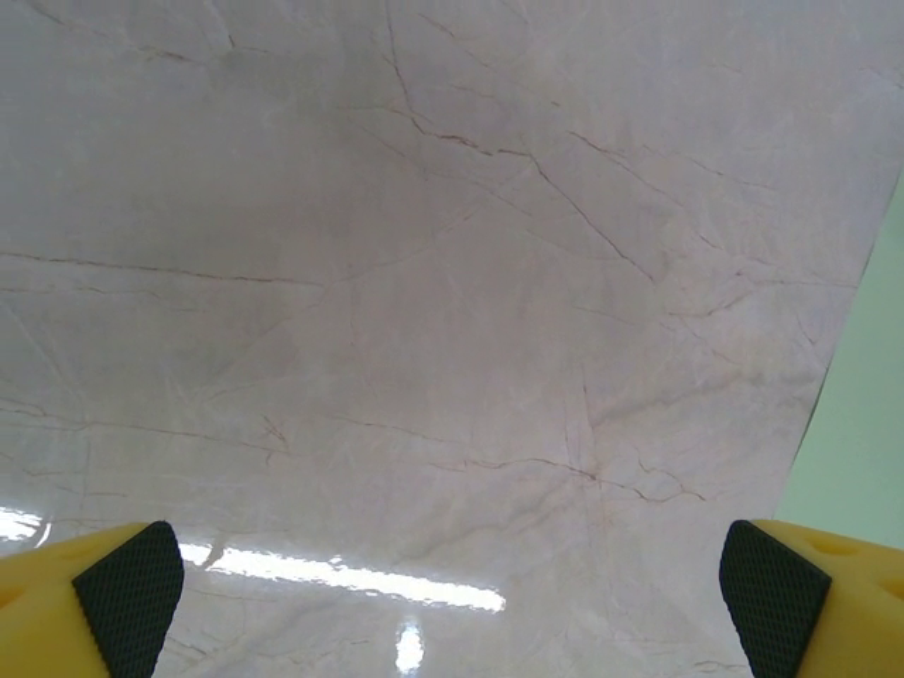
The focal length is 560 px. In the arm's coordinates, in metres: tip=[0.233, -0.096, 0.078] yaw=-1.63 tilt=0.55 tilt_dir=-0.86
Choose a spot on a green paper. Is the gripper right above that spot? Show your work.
Green paper: at (845, 480)
Spot straight below the gripper: (353, 454)
Error right in the picture ≈ 0.209 m
Error up in the picture ≈ -0.037 m
Picture right, in the arm's axes = (cos(yaw), sin(yaw)) = (cos(-1.63), sin(-1.63)) = (-0.059, -0.998)
Picture up, in the arm's axes = (-sin(yaw), cos(yaw)) = (0.998, -0.059)
Move = error right × picture right + error up × picture up = 0.209 × (-0.059, -0.998) + (-0.037) × (0.998, -0.059) = (-0.049, -0.206) m
Goal = tip + move = (0.233, -0.096) + (-0.049, -0.206) = (0.184, -0.302) m
Length of the move = √((-0.049)² + (-0.206)²) = 0.212 m
Lined up (within 0.02 m)? 0.212 ≥ 0.02, so no
